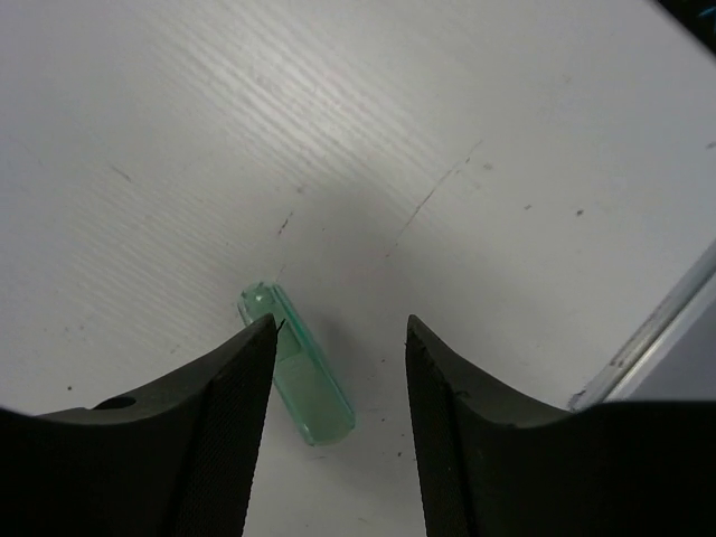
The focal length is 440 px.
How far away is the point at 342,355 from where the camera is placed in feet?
0.714

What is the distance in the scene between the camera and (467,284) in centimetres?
21.2

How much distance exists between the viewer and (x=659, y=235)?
0.686 feet

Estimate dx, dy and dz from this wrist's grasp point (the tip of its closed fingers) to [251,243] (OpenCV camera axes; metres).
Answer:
(-0.044, -0.031, 0.055)

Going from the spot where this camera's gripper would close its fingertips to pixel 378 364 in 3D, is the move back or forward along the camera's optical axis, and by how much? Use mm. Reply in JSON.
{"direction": "forward", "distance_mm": 70}

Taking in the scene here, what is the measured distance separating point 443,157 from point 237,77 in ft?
0.319

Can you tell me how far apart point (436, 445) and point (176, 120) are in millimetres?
176

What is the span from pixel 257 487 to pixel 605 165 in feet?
0.778

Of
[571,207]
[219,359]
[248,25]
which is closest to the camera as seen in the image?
[219,359]

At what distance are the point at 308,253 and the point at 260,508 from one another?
5.59 inches

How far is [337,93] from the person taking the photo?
0.630ft

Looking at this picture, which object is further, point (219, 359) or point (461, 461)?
point (219, 359)

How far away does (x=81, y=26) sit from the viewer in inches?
7.22

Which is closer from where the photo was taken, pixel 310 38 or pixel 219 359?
pixel 219 359

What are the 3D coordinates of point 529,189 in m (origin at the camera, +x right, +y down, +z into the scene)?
(0.080, -0.040, 0.203)

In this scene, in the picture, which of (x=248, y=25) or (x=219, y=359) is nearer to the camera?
(x=219, y=359)

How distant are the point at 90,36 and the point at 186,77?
4.3cm

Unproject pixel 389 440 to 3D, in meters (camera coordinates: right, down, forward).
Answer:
(0.016, 0.086, 0.228)

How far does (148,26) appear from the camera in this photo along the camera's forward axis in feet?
0.604

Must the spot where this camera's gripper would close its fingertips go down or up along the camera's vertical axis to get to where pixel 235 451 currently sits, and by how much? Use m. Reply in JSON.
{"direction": "down", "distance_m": 0.024}

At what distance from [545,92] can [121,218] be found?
201 millimetres

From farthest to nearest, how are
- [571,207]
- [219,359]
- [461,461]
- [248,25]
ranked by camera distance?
[571,207] > [248,25] > [219,359] > [461,461]

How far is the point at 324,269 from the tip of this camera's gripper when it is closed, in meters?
0.063

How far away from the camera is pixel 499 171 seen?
20.1cm

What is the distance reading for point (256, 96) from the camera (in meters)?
0.191

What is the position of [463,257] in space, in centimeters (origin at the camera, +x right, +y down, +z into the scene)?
(5.0, -0.8, 20.9)

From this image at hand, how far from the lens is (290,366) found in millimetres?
210
